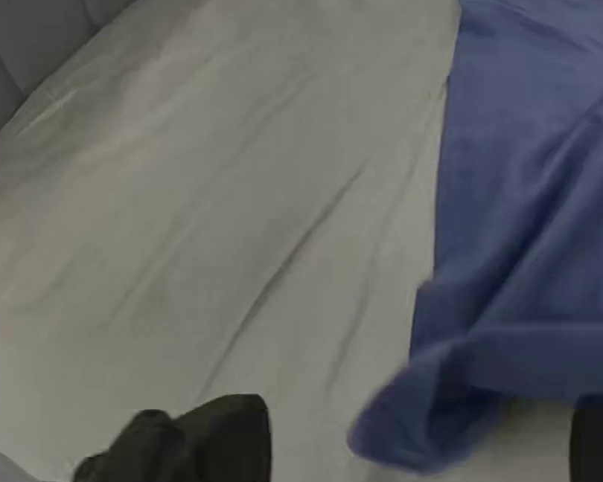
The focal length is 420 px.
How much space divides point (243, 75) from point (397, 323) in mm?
266

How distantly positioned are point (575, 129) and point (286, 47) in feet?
0.872

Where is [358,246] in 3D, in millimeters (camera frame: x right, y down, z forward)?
(30, 3, 224)

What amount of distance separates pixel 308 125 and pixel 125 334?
0.181 m

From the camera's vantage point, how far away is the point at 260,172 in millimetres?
277

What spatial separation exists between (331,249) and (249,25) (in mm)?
315

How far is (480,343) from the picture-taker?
0.524 feet

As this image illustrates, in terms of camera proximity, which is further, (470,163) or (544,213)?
(470,163)

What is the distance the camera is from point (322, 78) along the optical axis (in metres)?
0.326

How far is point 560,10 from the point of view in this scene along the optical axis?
322mm

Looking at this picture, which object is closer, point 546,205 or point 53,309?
point 546,205

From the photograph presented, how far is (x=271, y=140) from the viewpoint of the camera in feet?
0.961

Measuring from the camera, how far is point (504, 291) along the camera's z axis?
177 mm

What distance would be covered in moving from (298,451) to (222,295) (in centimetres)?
9.2

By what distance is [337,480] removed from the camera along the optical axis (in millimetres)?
159

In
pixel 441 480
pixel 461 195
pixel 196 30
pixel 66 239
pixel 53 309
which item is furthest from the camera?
pixel 196 30

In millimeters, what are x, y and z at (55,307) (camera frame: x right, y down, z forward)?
(-166, 44, 257)

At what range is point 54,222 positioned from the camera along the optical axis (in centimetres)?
30.8

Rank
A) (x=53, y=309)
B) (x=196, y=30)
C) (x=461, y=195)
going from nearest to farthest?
(x=461, y=195), (x=53, y=309), (x=196, y=30)

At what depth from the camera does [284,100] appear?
319mm

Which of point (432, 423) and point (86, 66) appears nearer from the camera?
point (432, 423)

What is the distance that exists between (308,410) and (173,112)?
0.900 feet

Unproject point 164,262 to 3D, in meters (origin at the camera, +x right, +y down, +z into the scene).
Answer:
(-0.084, 0.013, 0.252)
